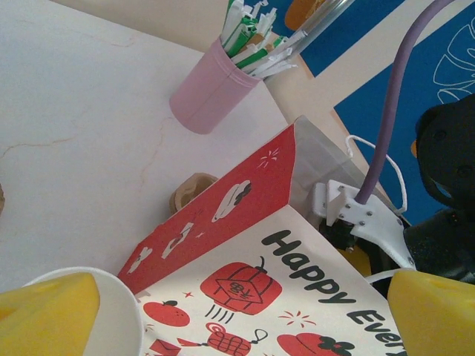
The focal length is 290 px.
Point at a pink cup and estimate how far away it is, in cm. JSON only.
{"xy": [215, 87], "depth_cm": 49.0}
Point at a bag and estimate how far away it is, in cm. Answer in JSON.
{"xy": [236, 277], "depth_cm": 18.5}
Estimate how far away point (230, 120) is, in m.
0.675
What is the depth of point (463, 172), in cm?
13.3
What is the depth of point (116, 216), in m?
0.367
